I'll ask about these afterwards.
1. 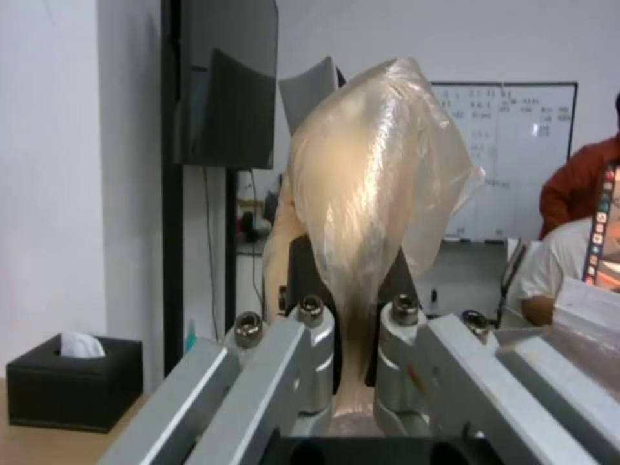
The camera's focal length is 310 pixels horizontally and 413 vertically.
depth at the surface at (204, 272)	4.1 ft
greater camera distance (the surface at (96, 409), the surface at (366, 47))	the surface at (366, 47)
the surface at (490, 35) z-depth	8.6 ft
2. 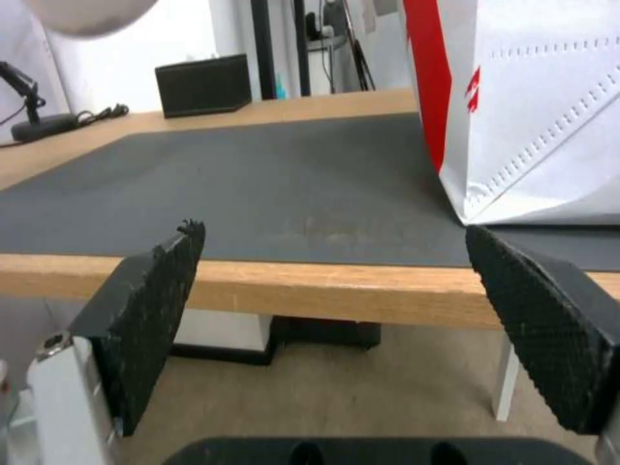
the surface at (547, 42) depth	0.7 ft
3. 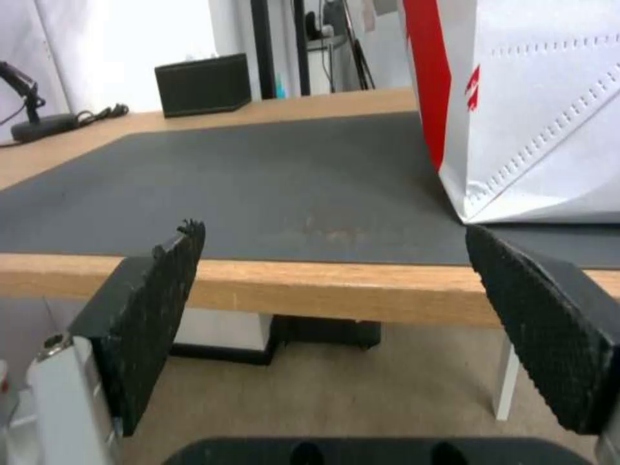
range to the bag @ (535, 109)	0.7 ft
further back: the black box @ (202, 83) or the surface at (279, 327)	the surface at (279, 327)
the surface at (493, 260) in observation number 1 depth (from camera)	9.5 ft
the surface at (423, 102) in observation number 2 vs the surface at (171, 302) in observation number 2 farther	the surface at (423, 102) in observation number 2
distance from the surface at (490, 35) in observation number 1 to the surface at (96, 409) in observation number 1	10.4 ft
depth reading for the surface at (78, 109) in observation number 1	2.2 ft
